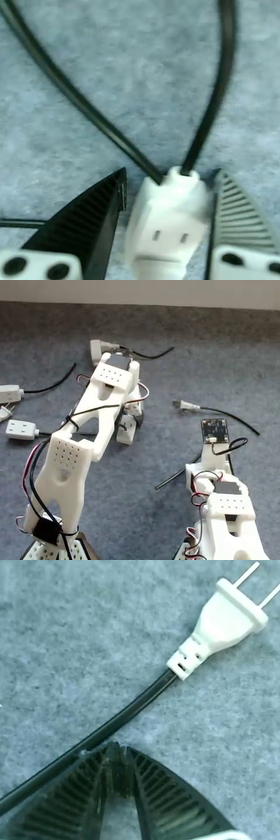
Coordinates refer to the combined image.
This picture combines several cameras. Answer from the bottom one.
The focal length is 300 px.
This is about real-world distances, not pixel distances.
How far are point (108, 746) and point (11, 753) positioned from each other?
0.040m

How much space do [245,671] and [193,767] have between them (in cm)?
4.6

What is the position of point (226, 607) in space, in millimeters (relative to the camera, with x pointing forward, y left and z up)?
(116, -34, 36)

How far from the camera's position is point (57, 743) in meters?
0.127

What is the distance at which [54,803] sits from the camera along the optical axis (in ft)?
0.298

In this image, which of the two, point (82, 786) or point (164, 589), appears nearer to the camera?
point (82, 786)

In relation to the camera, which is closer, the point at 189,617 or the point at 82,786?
the point at 82,786

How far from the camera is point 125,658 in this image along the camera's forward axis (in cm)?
12.9

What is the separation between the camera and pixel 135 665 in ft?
0.422

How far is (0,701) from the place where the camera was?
127 mm

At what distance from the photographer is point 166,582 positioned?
131mm

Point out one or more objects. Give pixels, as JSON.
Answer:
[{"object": "black cord", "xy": [124, 716]}]

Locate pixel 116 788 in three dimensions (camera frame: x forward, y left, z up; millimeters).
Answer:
(115, 9, -33)

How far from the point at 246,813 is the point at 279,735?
0.035 meters

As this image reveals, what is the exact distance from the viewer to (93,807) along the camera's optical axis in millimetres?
92

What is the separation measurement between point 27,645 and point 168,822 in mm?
90

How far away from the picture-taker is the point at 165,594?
5.14 inches
